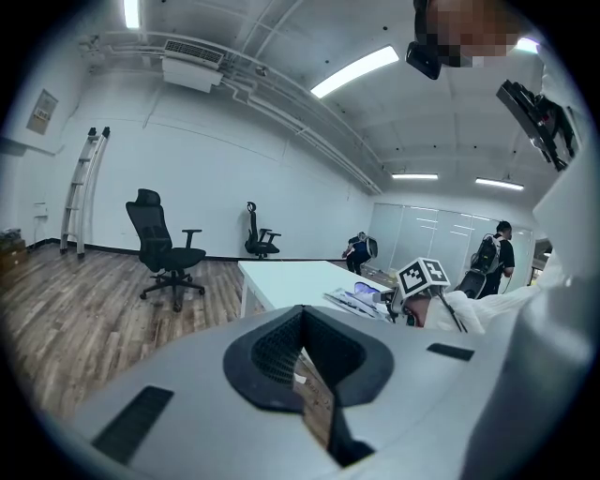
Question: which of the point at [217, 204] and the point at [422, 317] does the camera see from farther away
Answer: point at [217, 204]

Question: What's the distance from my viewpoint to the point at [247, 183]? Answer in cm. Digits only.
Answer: 239

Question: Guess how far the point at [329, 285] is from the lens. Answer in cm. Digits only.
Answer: 56

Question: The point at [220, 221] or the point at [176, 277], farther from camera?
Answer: point at [220, 221]

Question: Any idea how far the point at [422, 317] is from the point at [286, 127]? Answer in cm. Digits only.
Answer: 354

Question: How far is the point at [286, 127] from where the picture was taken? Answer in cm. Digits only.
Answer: 258

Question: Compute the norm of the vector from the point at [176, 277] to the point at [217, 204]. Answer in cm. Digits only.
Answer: 141

